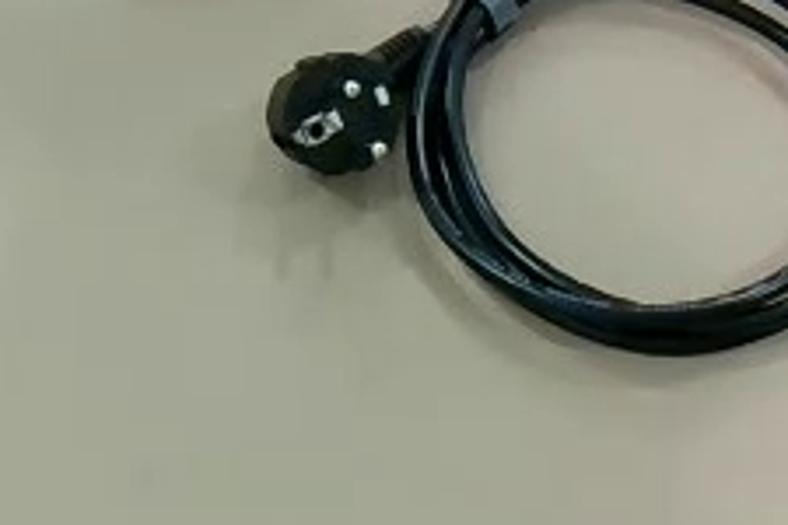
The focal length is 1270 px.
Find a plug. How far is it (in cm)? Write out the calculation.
Position in the image: (337, 103)
Edge pixels: (269, 134), (404, 94)
Size in the image = √((404 - 269)² + (134 - 94)²) = 141 px
True size ≈ 4.3 cm
Depth = focal length · true size / size in the image = 1270 · 4.3 / 141 = 38.7 cm
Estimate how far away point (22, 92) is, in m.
0.423
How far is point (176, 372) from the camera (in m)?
0.374
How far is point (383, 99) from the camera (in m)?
0.377
